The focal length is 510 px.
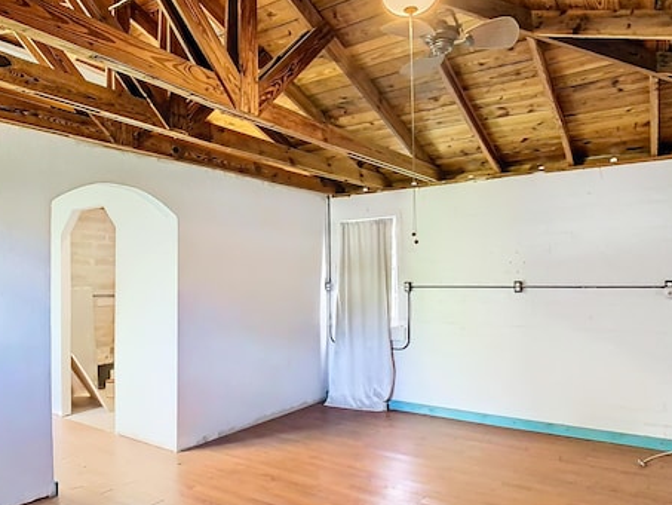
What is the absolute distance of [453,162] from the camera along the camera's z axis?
571 centimetres

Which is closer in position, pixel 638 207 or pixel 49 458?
pixel 49 458

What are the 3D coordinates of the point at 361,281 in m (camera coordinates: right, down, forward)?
(0.28, 0.35, 6.06)

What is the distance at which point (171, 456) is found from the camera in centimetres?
413

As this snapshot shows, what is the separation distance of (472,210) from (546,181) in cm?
75

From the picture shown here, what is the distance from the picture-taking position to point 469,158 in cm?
557

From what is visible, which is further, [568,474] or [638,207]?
[638,207]

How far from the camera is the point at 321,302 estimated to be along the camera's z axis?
6249 mm

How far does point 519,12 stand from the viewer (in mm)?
3316

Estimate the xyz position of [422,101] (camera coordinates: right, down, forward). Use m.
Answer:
(0.75, -1.34, 4.73)

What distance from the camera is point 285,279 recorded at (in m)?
5.64

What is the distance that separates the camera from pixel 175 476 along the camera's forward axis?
3.72 m

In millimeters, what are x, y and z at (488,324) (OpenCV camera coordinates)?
(1582, 763, 5472)

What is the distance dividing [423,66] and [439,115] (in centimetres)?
192

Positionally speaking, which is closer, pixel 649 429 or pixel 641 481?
pixel 641 481

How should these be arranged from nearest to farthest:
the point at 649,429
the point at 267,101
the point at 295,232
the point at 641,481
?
the point at 267,101 < the point at 641,481 < the point at 649,429 < the point at 295,232

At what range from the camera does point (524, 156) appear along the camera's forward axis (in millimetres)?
5404

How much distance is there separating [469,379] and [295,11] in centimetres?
400

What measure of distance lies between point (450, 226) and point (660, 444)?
275 cm

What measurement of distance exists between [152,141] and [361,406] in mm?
3736

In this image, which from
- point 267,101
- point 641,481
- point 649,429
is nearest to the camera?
point 267,101

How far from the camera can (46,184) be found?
3399 mm

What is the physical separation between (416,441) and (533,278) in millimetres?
1998
